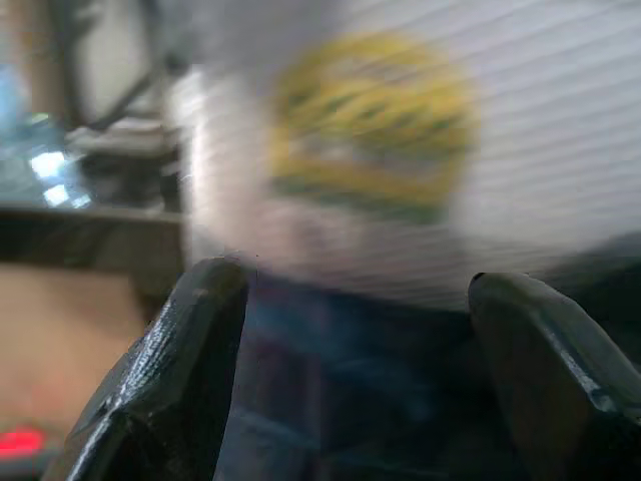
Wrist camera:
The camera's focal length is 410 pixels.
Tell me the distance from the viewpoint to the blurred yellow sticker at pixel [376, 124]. 166 mm.
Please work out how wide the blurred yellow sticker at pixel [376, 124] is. 82 mm.
